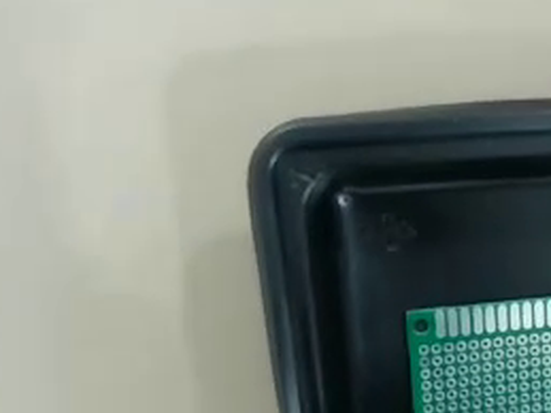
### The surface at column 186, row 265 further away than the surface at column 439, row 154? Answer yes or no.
Yes

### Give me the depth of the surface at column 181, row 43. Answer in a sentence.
From the look of it, the surface at column 181, row 43 is 149 mm from the camera.

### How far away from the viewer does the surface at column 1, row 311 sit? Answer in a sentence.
From where the picture was taken, the surface at column 1, row 311 is about 158 mm away.

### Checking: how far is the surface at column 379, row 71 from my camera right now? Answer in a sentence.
The distance from the camera to the surface at column 379, row 71 comes out to 146 mm.

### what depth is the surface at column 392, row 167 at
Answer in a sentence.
The camera sees the surface at column 392, row 167 at a depth of 126 mm.

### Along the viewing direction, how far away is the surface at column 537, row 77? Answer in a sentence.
The image puts the surface at column 537, row 77 at a depth of 143 mm.

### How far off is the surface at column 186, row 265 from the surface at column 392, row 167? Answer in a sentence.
The estimated distance from the surface at column 186, row 265 to the surface at column 392, row 167 is 49 mm.

